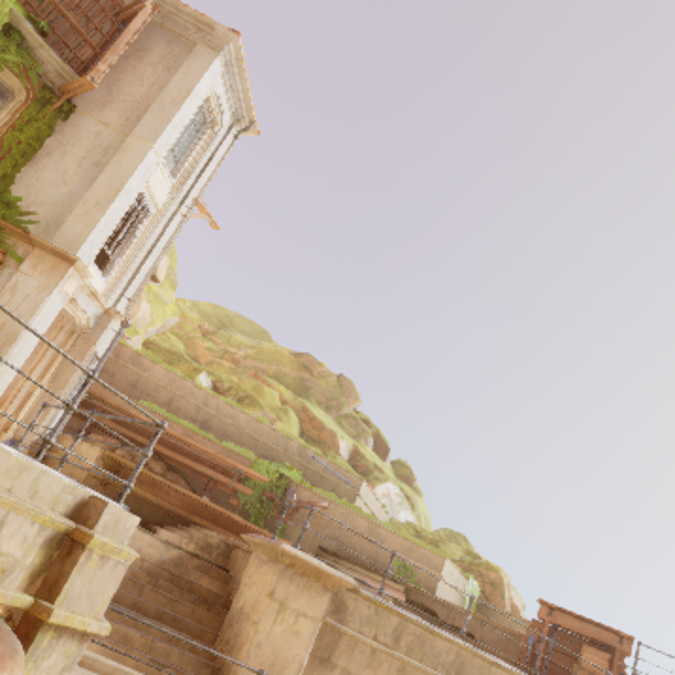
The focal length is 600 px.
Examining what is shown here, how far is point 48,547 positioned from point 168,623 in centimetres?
512

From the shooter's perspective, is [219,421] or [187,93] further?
[219,421]

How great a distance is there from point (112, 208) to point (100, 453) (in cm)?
624

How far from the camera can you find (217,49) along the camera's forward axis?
1739 cm

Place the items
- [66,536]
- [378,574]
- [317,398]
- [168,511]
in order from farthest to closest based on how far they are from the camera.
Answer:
[317,398] > [378,574] > [168,511] > [66,536]

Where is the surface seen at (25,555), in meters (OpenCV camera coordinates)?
(-2.77, 1.91, 5.28)

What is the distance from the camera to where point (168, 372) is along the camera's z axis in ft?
64.8

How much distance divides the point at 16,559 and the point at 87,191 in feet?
38.9

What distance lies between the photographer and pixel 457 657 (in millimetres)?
12071

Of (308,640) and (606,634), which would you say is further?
(606,634)

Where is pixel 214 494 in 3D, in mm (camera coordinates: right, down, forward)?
(-3792, 4714, 18270)

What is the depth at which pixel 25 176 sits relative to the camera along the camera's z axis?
1477cm

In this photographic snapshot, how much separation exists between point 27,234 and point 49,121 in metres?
3.39

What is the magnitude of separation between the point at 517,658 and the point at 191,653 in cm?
1045

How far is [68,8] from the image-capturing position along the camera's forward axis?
51.0 ft

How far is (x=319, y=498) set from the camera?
19192 mm

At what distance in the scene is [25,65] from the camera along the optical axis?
14736mm

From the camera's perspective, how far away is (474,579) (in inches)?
864

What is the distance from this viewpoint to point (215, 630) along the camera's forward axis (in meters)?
10.5

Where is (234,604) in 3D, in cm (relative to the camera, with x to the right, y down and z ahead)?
(-178, 449, 1033)

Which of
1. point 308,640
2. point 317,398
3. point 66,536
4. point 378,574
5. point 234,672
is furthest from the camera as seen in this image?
point 317,398

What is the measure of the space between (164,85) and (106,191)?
12.9 ft

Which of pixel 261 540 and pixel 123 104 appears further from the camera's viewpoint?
pixel 123 104
